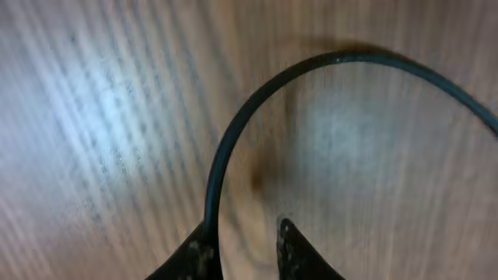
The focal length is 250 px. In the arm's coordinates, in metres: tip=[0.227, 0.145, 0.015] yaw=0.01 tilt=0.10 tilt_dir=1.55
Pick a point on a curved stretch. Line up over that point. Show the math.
Curved stretch: at (381, 57)
Going straight down, the gripper lands at: (247, 192)
Error right in the picture ≈ 0.051 m
Error up in the picture ≈ 0.061 m
Picture right, in the arm's axes = (cos(yaw), sin(yaw)) = (cos(0.01), sin(0.01)) = (1.000, 0.010)
Picture up, in the arm's axes = (-sin(yaw), cos(yaw)) = (-0.010, 1.000)
Move = error right × picture right + error up × picture up = 0.051 × (1.000, 0.010) + 0.061 × (-0.010, 1.000) = (0.050, 0.062) m
Target = tip + move = (0.227, 0.145) + (0.050, 0.062) = (0.277, 0.207) m
Distance to move = √(0.050² + 0.062²) = 0.080 m
Lined up already (within 0.02 m)? 0.080 ≥ 0.02, so no
